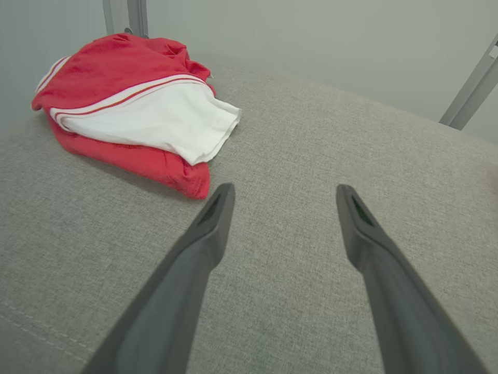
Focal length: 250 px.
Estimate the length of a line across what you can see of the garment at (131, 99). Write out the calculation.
Real size ~ 19.7 cm
Edge pixels: (50, 69), (228, 136)
Size in the image = sqrt((228 - 50)**2 + (136 - 69)**2) = 190 px
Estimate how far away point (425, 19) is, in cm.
59.9
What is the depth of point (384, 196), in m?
0.24
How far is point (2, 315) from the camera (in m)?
0.14
